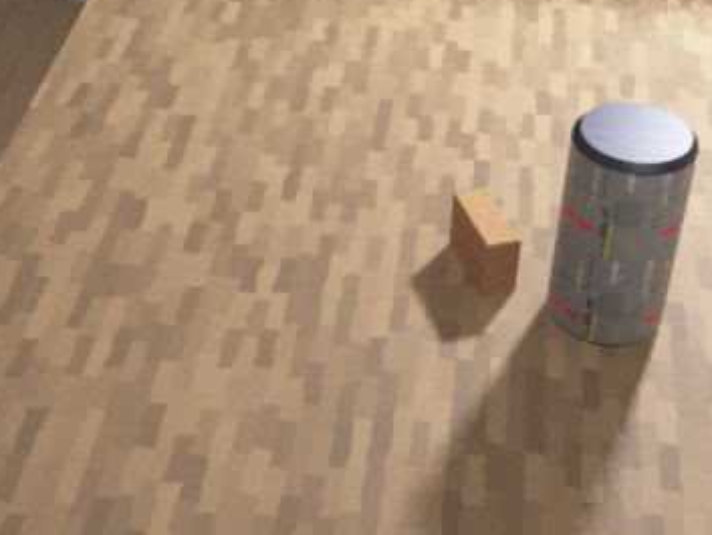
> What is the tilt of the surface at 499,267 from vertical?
about 0°
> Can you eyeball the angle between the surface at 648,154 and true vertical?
about 88°
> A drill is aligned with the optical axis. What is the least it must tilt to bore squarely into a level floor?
about 52°
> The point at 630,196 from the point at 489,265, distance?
about 111 millimetres
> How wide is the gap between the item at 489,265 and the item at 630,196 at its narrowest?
about 19 millimetres
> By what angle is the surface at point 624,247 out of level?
about 90°
